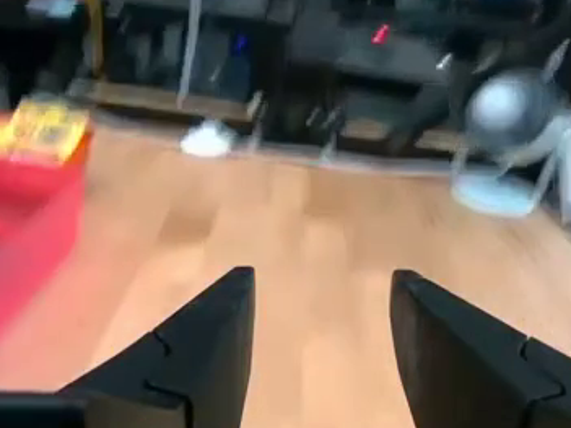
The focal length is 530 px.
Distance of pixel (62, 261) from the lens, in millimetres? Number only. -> 448
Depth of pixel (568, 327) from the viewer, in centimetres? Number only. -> 47.4
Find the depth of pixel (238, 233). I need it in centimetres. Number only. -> 53.6
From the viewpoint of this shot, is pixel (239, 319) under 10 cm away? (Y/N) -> Y
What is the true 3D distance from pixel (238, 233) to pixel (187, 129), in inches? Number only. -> 11.9
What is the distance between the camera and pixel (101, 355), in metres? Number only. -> 0.356
